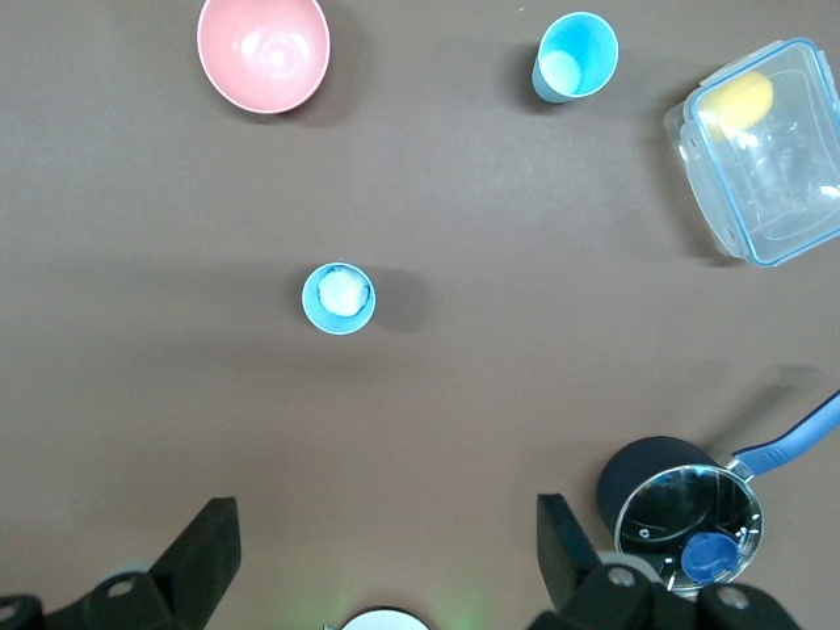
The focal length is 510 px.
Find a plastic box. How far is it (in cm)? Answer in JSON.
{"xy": [775, 164], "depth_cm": 52.9}
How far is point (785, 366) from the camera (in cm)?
63.1
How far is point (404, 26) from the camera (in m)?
0.55
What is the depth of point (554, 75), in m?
0.56
